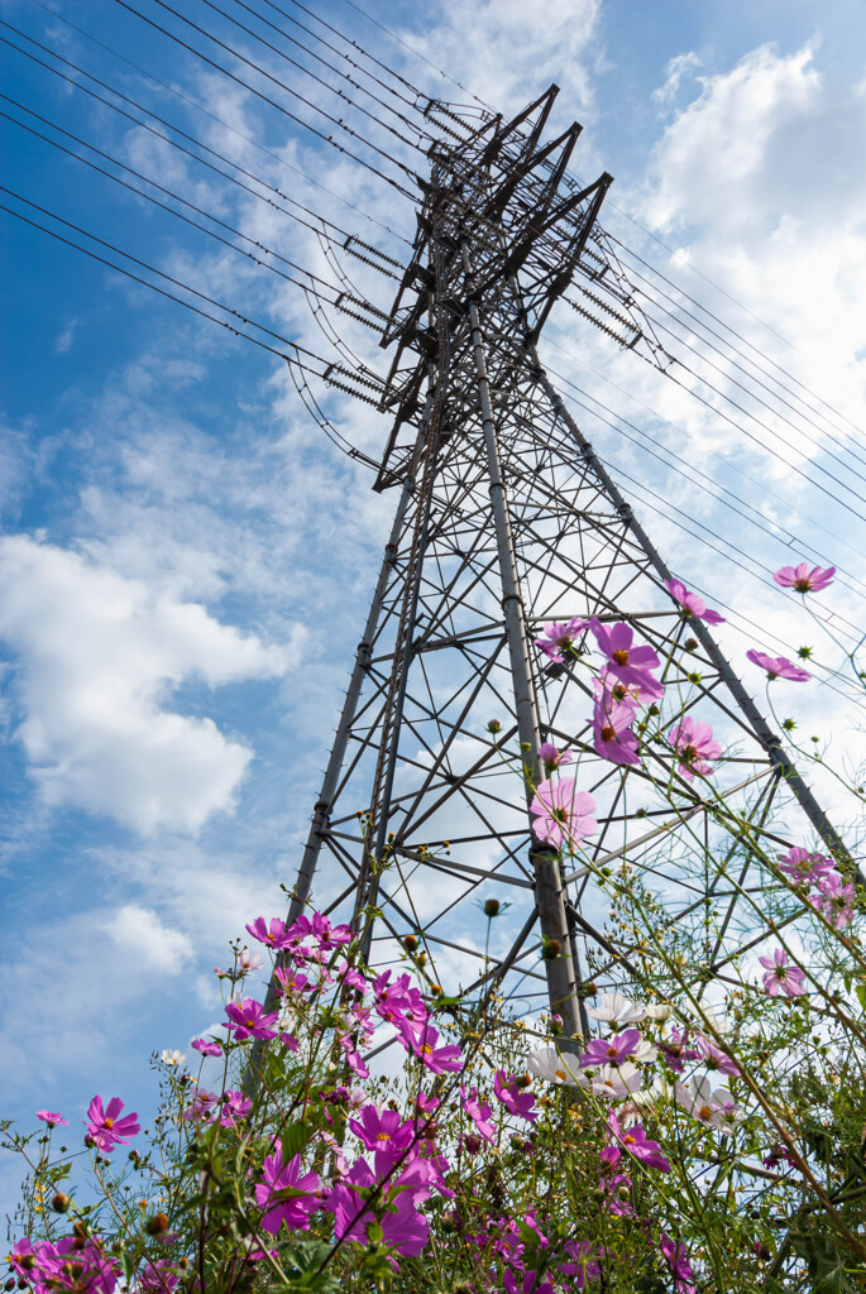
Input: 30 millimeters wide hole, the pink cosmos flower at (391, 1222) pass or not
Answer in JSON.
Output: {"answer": false}
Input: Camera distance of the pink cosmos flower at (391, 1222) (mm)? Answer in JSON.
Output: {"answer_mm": 574}
